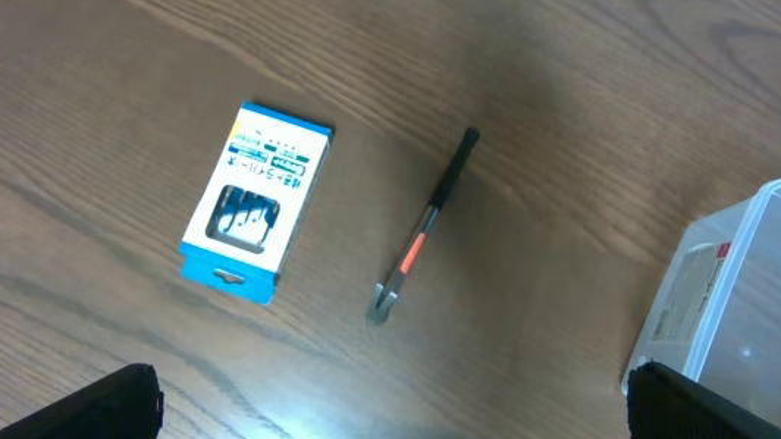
**Question:** Moving the container at pixel <762, 288> horizontally to reach the blue-and-white box at pixel <256, 196>: right or left?
**Answer:** left

**Question:** Which way in the image, up or down, should the robot move the blue-and-white box at pixel <256, 196> to put it at the container at pixel <762, 288>?
**Answer:** down

**Question:** Will moving the gripper forward by 35 cm overshoot the blue-and-white box at pixel <256, 196> at the fingertips?
**Answer:** yes

